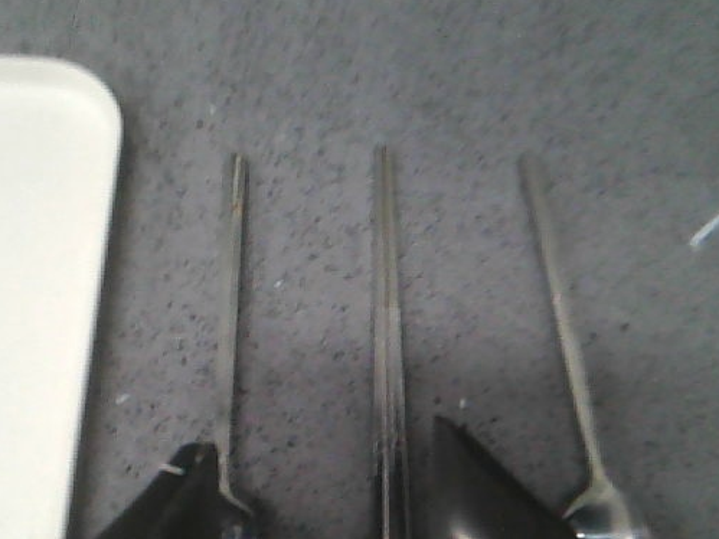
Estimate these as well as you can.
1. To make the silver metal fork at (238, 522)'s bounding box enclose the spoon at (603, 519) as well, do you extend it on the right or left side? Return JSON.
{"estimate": "right"}
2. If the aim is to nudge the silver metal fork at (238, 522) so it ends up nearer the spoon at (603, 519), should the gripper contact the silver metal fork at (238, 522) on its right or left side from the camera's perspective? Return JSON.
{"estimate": "left"}
